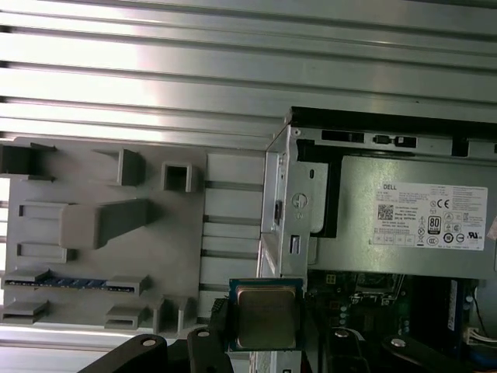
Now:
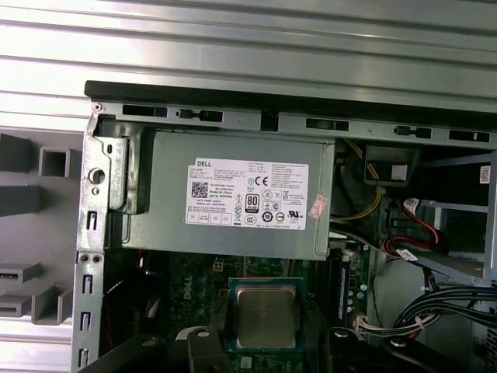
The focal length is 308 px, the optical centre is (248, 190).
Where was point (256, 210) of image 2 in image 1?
[438, 232]
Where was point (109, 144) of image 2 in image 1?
[312, 169]
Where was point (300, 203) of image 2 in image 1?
[479, 225]
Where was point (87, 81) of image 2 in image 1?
[291, 107]
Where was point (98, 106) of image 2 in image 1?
[297, 132]
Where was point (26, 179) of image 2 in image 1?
[135, 193]
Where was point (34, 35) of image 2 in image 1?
[142, 49]
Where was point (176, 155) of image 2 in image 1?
[363, 179]
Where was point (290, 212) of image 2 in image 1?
[469, 233]
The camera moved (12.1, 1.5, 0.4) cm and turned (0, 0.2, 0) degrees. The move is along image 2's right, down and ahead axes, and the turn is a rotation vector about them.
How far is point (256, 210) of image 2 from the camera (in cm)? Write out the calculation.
Match in image 1: (438, 232)
Lens distortion: small
Corrected for the turn = (438, 232) rotated by (0, -0.2, 0) degrees = (437, 232)
Shift in x = 437 - 256 = 181 px
Pixels from centre = 437 - 248 = 189 px
Depth = (focal length * move right - pixels from centre * move ahead) / shift = (308 * 12.1 - 189 * 0.4) / 181 = (3726.8 - 75.6) / 181 = 3651.2 / 181 = 20.2 cm
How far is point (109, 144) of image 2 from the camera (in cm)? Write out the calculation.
Match in image 1: (312, 169)
Lens distortion: small
Corrected for the turn = (312, 169) rotated by (0, -0.2, 0) degrees = (311, 169)
Shift in x = 311 - 109 = 202 px
Pixels from centre = 311 - 248 = 63 px
Depth = (focal length * move right - pixels from centre * move ahead) / shift = (308 * 12.1 - 63 * 0.4) / 202 = (3726.8 - 25.2) / 202 = 3701.6 / 202 = 18.3 cm
